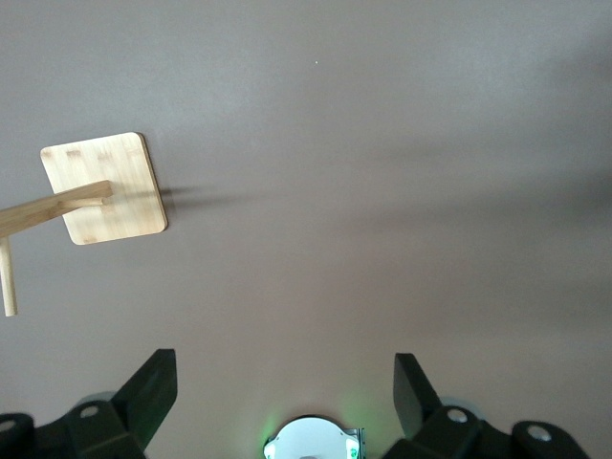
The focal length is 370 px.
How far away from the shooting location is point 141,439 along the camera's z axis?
0.125 meters

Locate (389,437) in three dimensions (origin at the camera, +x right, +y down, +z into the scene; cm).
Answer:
(16.3, 41.1, 74.2)

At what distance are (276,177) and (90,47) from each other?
32.5cm

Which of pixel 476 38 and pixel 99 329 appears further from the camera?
pixel 99 329

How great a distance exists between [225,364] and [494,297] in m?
0.503

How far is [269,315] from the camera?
2.160ft

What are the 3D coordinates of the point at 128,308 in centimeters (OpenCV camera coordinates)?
(-32.0, 13.3, 65.3)

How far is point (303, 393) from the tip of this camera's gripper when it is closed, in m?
0.597

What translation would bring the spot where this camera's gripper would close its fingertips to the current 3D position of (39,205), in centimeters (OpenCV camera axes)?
(-29.9, -9.5, 25.7)

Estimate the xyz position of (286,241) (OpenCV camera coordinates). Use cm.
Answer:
(-3.8, 1.3, 61.8)

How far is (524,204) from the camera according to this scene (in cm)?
60.2

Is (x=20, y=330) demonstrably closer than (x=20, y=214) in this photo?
No

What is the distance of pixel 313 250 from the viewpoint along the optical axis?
2.042 feet

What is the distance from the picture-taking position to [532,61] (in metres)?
0.538

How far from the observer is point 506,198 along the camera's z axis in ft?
1.964

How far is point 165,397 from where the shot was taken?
0.465 feet

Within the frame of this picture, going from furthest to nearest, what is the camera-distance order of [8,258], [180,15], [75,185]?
[75,185] → [180,15] → [8,258]

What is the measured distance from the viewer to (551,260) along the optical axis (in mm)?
631

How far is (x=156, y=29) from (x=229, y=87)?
0.126 m

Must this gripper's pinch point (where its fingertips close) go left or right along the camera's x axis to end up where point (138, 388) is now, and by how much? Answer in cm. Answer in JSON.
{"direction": "left", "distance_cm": 4.5}

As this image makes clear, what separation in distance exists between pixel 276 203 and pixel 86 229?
1.022 feet

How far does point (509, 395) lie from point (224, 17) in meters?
0.824

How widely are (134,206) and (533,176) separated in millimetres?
638

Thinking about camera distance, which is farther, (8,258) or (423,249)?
(423,249)

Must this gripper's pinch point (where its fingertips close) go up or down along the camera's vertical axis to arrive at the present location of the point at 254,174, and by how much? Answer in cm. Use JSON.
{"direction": "up", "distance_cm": 15.5}

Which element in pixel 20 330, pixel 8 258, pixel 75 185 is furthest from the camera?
pixel 20 330

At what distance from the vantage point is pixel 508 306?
25.83 inches
